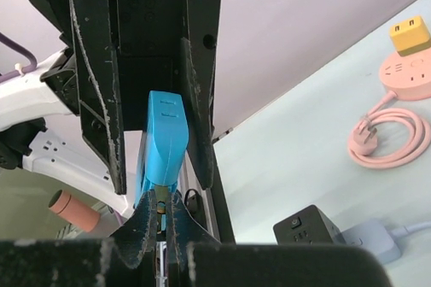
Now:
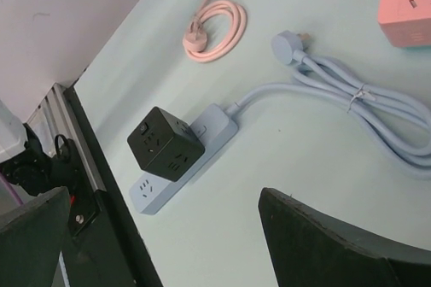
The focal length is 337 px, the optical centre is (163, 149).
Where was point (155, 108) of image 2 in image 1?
[313, 206]
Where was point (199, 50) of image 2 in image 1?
[364, 154]
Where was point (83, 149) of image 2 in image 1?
[209, 211]
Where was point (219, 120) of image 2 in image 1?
[380, 238]
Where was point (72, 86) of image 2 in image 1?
[211, 143]
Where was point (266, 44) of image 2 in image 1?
out of view
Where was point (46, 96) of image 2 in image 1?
hidden
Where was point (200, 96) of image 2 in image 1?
[355, 202]
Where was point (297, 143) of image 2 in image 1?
out of view
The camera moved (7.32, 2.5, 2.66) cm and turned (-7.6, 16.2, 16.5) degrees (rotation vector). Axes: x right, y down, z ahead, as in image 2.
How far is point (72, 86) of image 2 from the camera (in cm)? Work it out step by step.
Same point in image 1: (211, 143)
Lens distortion: small
Without the rotation = (211, 143) rotated by (7.6, -16.2, -16.5) degrees = (106, 98)
Disparity in x = 106 - 72 = 34 px
Pixels from centre = 106 - 163 = -57 px
Depth = (focal length × move right - pixels from centre × move ahead) / disparity = (337 × 7.32 - (-57) × 2.66) / 34 = (2466.84 - (-151.62)) / 34 = 2618.46 / 34 = 77.0 cm
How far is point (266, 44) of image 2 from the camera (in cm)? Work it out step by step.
Same point in image 1: out of view, so can't triangulate
Depth ≈ 43.2 cm
